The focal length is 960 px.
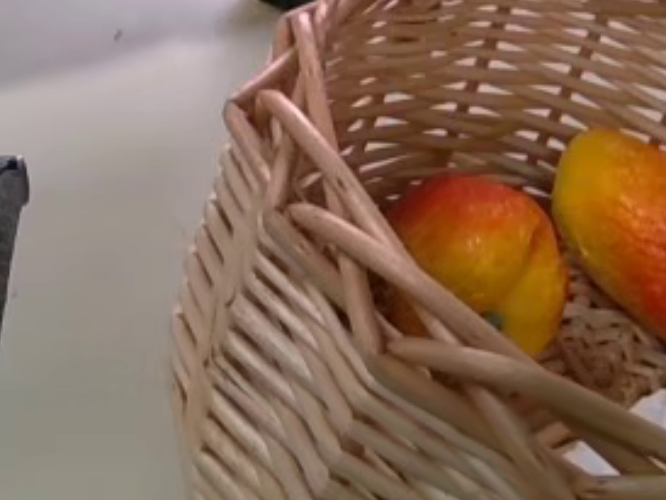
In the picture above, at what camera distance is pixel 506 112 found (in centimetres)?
29.9

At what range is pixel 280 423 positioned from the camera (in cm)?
18.3

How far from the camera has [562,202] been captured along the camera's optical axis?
0.293 meters

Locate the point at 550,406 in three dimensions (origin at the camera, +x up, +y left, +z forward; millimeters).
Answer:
(-22, -31, 143)

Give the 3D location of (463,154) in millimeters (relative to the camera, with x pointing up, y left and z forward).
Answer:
(30, -40, 301)

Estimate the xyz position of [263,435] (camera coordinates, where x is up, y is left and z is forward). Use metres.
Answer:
(-0.035, 0.013, 0.191)

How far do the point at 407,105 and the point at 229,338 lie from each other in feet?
0.367

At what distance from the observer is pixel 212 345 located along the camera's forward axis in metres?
0.203

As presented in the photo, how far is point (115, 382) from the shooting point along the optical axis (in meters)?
0.253

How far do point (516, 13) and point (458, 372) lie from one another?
0.160 m

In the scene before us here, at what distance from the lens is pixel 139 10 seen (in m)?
0.382

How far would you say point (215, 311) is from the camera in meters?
0.202

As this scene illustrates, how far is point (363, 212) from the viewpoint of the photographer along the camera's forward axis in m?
0.160

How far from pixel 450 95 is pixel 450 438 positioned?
0.155 metres

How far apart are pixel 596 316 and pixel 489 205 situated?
59 millimetres

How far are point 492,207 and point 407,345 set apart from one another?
105mm

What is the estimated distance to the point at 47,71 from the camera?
0.344 meters
